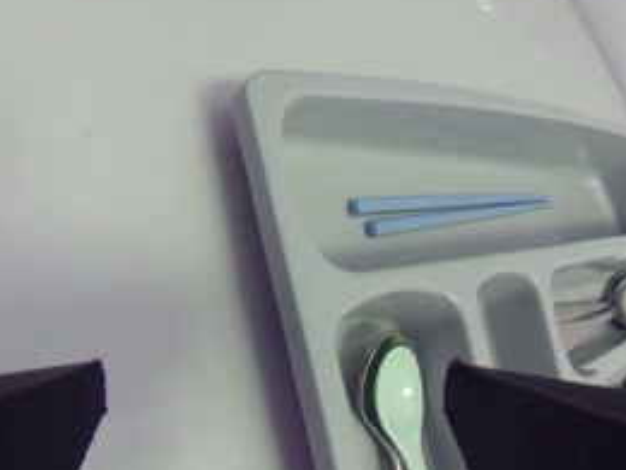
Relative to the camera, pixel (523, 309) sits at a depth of 9.1 inches.
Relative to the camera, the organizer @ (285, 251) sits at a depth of 7.0 inches.
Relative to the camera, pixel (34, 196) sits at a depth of 6.6 inches.
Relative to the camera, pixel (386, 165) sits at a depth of 10.5 inches.
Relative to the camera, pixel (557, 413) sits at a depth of 2.7 inches.
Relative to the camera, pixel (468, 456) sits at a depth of 3.7 inches.
